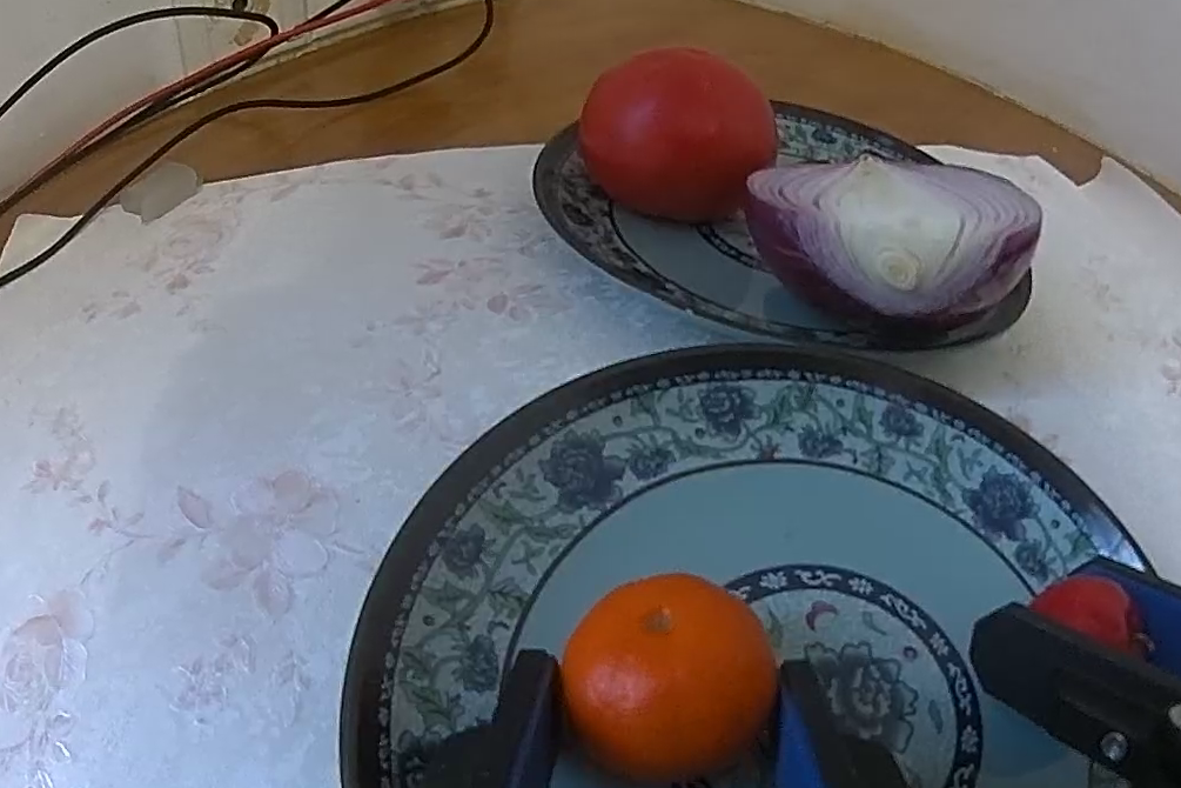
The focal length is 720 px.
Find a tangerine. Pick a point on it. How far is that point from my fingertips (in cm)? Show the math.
Where the fingertips would meet: pixel (655, 685), depth ≈ 13.1 cm
Tangerine: pixel (665, 675), depth ≈ 10.4 cm
Ahead = object depth - fingertip depth = 10.4 - 13.1 = -2.7 cm
Right of the fingertips ≈ 0.1 cm
Down from the fingertips ≈ -0.9 cm
Total distance = sqrt(ahead^2 + right^2 + down^2) = sqrt((-2.7)^2 + 0.1^2 + (-0.9)^2) = 2.8 cm
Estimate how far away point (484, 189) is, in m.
0.250
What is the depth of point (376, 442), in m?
0.167
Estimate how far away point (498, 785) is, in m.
0.084
